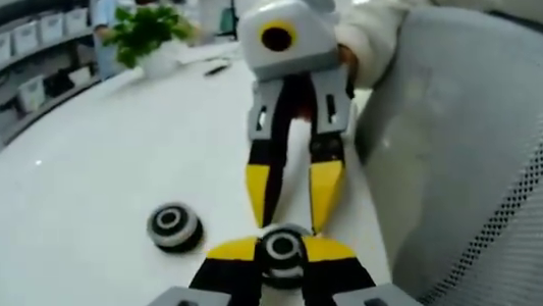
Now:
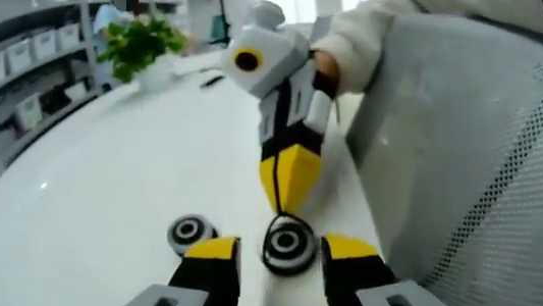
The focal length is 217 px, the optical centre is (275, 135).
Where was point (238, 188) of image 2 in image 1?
[233, 181]
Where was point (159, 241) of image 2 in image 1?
[139, 232]
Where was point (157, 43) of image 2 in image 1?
[163, 29]
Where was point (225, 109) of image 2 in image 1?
[227, 99]
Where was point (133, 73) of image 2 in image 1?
[137, 59]
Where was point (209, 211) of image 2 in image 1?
[195, 202]
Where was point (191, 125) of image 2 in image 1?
[189, 113]
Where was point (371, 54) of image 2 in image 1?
[385, 48]
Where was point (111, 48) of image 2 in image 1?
[117, 32]
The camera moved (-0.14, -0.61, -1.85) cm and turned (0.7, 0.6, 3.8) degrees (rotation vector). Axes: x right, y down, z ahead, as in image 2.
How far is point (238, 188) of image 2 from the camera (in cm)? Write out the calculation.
In image 1: (233, 181)
Lens distortion: small
With the camera's turn undone = (233, 181) rotated by (-0.7, -0.6, -3.8) degrees = (234, 187)
Parallax in x = 234 − 238 = -4 px, too small to triangulate
Estimated depth ≈ 22.8 cm
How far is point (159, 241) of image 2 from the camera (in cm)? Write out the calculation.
In image 1: (139, 232)
Lens distortion: too large to triangulate
Estimated depth ≈ 16.7 cm
